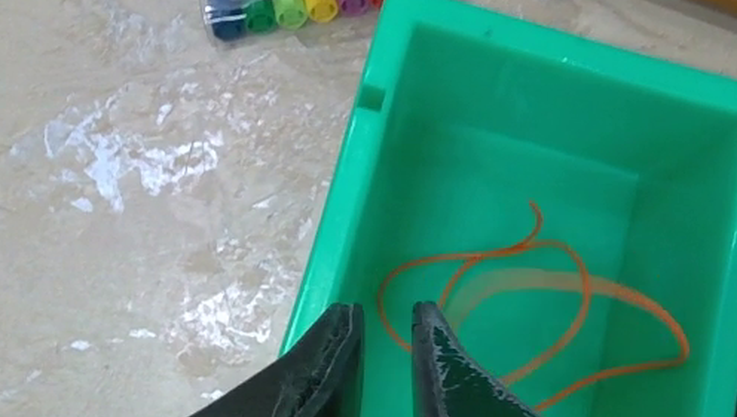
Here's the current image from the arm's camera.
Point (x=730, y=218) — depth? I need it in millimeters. 170
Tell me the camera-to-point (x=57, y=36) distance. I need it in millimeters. 264
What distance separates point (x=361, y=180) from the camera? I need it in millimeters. 172
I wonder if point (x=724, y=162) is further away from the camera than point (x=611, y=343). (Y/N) N.
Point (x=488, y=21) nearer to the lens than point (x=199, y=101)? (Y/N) Y.
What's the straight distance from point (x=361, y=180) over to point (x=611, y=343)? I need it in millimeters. 125
